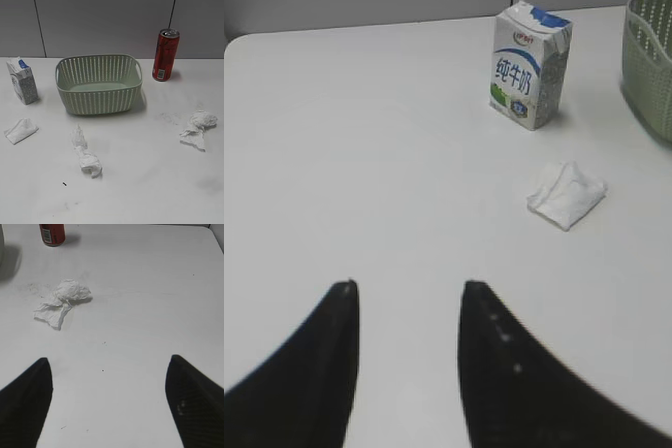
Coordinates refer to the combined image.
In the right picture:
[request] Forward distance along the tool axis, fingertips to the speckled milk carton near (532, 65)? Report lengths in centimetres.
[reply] Estimated 35.6cm.
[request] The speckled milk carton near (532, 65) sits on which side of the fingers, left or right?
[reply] The speckled milk carton near (532, 65)? right.
